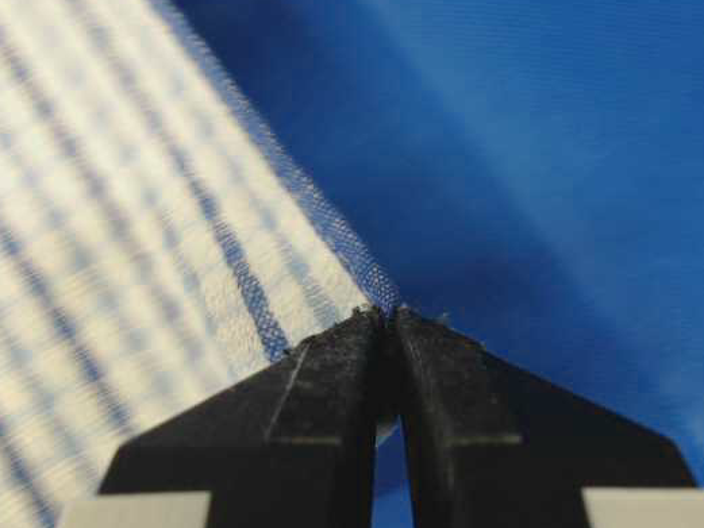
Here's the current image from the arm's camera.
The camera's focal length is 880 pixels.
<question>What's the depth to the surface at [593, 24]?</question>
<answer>About 0.219 meters</answer>
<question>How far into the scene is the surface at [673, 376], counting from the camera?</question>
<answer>About 0.195 meters</answer>
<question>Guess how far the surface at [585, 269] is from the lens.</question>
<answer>About 0.202 meters</answer>
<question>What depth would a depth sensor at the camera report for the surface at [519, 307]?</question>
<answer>About 0.201 meters</answer>
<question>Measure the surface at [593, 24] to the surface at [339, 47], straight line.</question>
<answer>About 0.063 meters</answer>
